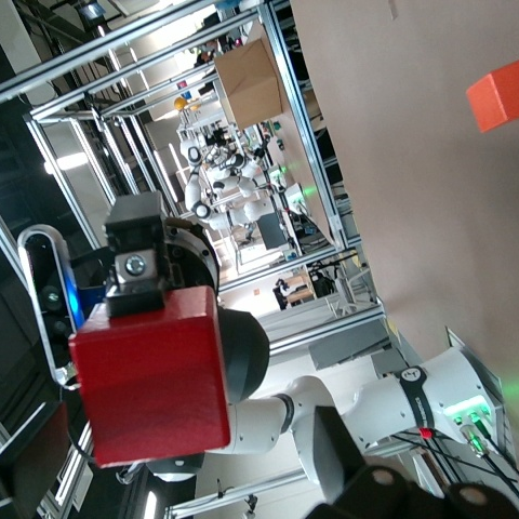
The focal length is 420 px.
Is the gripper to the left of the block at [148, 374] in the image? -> No
